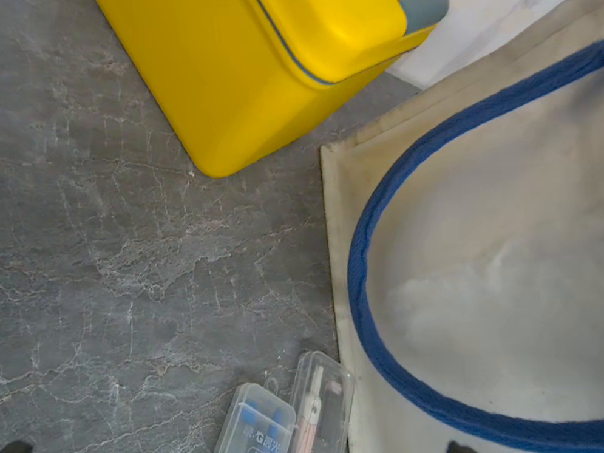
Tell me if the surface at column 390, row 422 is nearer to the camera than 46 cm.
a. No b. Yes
b

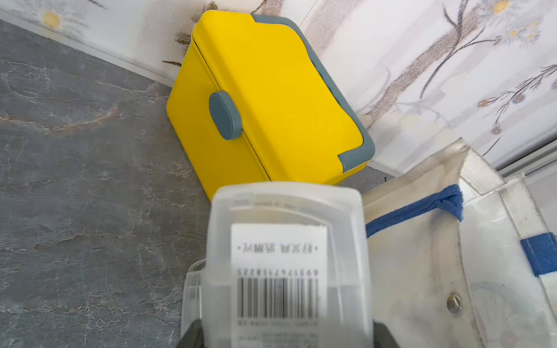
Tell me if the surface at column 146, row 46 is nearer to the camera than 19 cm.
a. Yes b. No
b

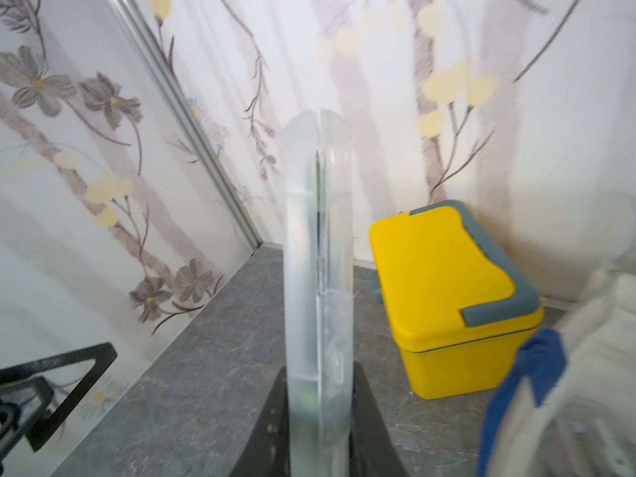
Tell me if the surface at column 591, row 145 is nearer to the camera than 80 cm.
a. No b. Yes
b

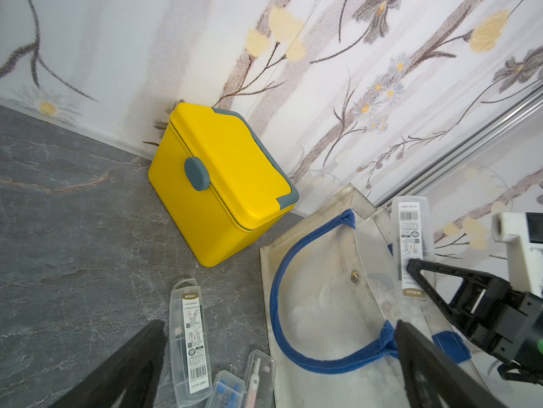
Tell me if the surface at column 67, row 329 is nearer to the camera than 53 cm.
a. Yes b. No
a

